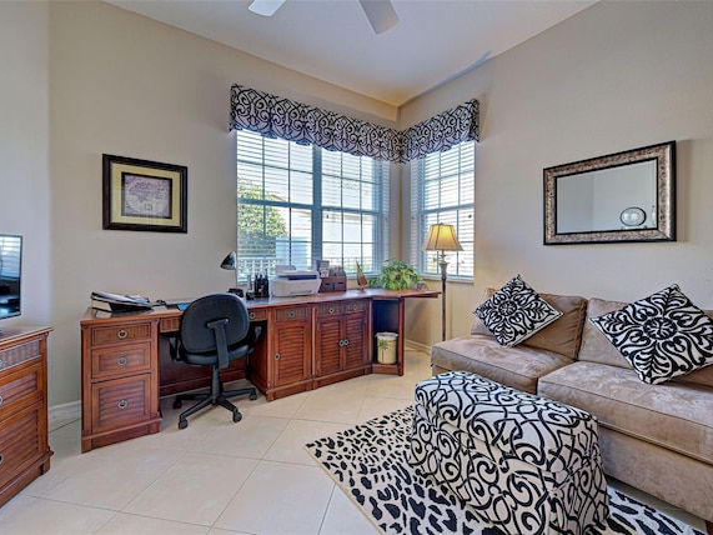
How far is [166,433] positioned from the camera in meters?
2.14

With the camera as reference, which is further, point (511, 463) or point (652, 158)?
point (652, 158)

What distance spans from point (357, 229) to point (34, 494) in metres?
3.20

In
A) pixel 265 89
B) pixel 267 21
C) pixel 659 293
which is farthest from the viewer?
pixel 265 89

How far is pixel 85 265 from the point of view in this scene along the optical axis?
238 cm

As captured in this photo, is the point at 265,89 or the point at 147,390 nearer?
the point at 147,390

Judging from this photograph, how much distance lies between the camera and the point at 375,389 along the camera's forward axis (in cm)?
284

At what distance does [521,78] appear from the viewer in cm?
292

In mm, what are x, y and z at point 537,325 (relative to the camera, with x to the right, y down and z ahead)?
(1329, 426, 2416)

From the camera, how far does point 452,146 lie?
11.4ft

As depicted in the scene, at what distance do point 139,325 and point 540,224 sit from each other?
3140 mm

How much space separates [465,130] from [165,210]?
281 cm

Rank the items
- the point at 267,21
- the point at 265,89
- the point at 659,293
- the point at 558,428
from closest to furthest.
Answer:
the point at 558,428, the point at 659,293, the point at 267,21, the point at 265,89

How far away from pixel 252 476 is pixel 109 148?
8.10ft

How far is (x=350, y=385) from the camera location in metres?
2.91

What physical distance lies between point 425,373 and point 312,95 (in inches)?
120

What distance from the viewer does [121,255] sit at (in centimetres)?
250

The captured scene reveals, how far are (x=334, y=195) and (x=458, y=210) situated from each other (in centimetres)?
138

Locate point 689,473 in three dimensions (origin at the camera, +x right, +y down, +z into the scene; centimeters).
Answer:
(143, 88, 141)

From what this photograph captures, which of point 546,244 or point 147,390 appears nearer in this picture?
point 147,390

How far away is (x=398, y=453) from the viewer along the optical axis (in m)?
1.92

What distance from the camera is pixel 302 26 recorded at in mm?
2666

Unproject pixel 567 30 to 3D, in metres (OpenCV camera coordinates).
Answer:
(1.67, -1.88, 2.61)
